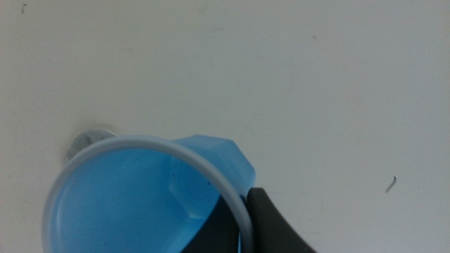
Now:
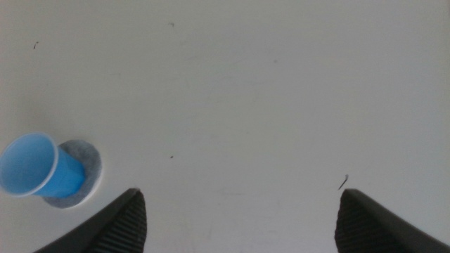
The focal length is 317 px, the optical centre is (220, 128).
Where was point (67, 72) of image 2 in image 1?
[69, 46]
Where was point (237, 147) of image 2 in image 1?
[274, 143]
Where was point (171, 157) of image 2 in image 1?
hidden
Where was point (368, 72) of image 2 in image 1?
[429, 53]
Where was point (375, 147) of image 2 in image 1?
[429, 145]
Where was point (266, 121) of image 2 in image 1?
[306, 113]
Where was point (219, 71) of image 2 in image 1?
[249, 48]
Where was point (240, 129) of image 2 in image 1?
[276, 122]
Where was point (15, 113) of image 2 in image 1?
[18, 98]
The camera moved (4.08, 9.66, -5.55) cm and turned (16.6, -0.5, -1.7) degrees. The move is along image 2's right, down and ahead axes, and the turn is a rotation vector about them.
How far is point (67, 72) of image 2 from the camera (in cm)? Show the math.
In image 1: (69, 46)
Lens distortion: small
Without the rotation = (69, 46) rotated by (-16.6, 0.5, 1.7) degrees = (78, 136)
Parallax in y = 136 − 72 = 64 px
Pixels from centre = 136 − 128 = 8 px
Depth = (focal length × move down − pixels from centre × move ahead) ÷ parallax = (317 × 9.66 − 8 × (-5.55)) ÷ 64 = (3062.22 − (-44.4)) ÷ 64 = 3106.62 ÷ 64 = 48.5 cm
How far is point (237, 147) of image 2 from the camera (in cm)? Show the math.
In image 1: (274, 143)
Lens distortion: small
Without the rotation = (274, 143) rotated by (-16.6, 0.5, 1.7) degrees = (278, 241)
Parallax in y = 241 − 147 = 94 px
Pixels from centre = 241 − 128 = 113 px
Depth = (focal length × move down − pixels from centre × move ahead) ÷ parallax = (317 × 9.66 − 113 × (-5.55)) ÷ 94 = (3062.22 − (-627.15)) ÷ 94 = 3689.37 ÷ 94 = 39.2 cm
